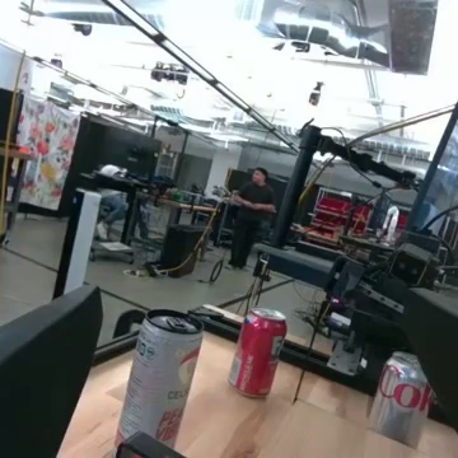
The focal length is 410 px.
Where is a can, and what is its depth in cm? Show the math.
Position in the image: (262, 332)
Opposite edges: (246, 395), (269, 309)
Span in pixels = sqrt((269 - 246)**2 + (395 - 309)**2) = 89 px
Real span ~ 13.1 cm
Depth = focal length * real span / span in pixels = 410 * 13.1 / 89 = 60.3 cm
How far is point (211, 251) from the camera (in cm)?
531.3
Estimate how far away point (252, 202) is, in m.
4.680
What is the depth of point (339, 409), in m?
0.625
